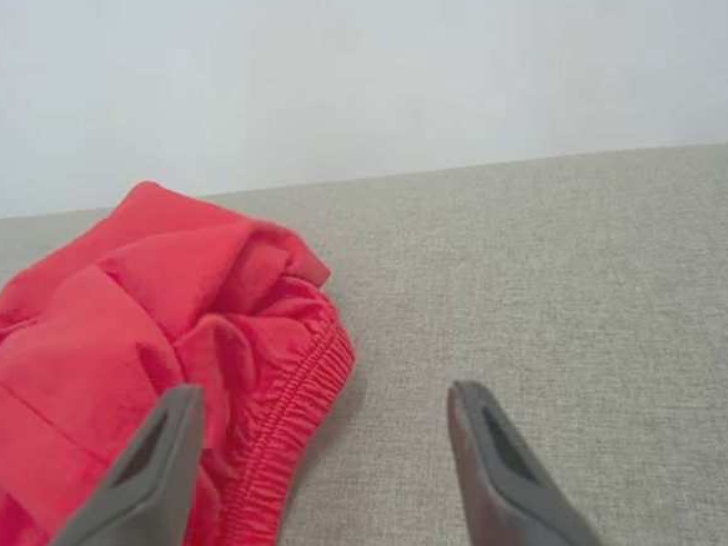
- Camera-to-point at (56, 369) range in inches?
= 6.2
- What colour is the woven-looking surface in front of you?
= The woven-looking surface is grey.
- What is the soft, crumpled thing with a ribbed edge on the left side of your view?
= A piece of clothing
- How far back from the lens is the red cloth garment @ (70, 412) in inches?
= 5.9
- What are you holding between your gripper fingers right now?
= Nothing
